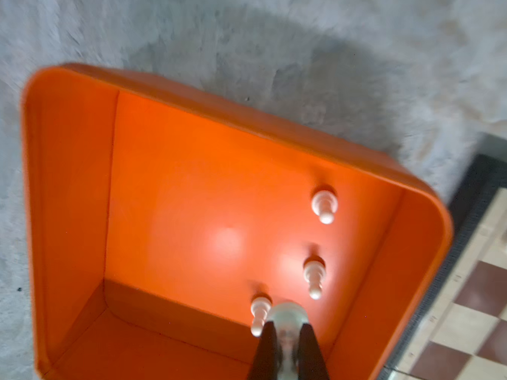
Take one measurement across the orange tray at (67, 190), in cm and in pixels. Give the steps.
Actual size ≈ 19.1 cm
Edge pixels: (28, 236), (451, 236)
Apparent size = 451 − 28 = 423 px
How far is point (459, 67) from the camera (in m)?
0.135
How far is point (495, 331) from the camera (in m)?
0.162
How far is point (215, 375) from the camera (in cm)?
19.3
